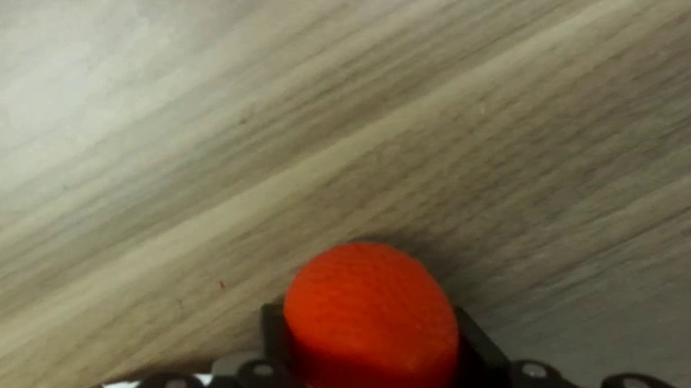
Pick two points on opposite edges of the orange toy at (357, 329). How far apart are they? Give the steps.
True size ≈ 4.1 cm
Edge pixels: (293, 341), (453, 312)
Size in pixels = √((453 - 293)² + (341 - 312)²) = 163 px
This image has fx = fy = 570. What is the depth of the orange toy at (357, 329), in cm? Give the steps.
Depth = focal length · true size / size in pixels = 570 · 4.1 / 163 = 14.3 cm
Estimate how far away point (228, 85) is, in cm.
15.9
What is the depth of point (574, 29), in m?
0.145
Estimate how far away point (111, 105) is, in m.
0.164
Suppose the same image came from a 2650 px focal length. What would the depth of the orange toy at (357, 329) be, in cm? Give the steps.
Depth = focal length · true size / size in pixels = 2650 · 4.1 / 163 = 66.7 cm
